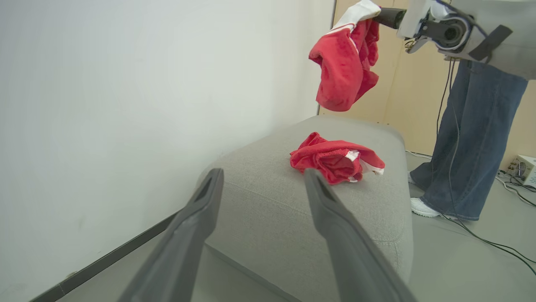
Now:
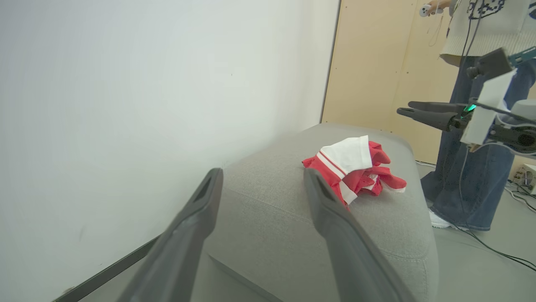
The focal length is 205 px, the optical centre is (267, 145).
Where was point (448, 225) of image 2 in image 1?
[437, 214]
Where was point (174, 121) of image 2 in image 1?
[169, 115]
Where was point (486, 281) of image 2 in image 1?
[471, 268]
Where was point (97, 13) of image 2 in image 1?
[90, 12]
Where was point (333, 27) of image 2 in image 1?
[330, 19]
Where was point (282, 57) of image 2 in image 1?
[276, 51]
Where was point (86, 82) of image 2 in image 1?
[81, 79]
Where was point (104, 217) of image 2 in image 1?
[104, 206]
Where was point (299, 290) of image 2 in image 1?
[283, 271]
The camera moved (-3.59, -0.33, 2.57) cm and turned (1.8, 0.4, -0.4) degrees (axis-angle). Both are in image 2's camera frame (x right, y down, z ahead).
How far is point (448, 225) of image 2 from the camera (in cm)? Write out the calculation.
Match in image 1: (437, 214)
Lens distortion: too large to triangulate
Depth ≈ 87.2 cm
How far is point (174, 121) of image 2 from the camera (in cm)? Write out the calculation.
Match in image 1: (169, 115)
Lens distortion: small
Without the rotation = (169, 115) rotated by (-1.8, -0.4, 0.4) degrees = (168, 121)
Parallax in x = 168 - 174 = -6 px, too small to triangulate
Depth ≈ 66.5 cm
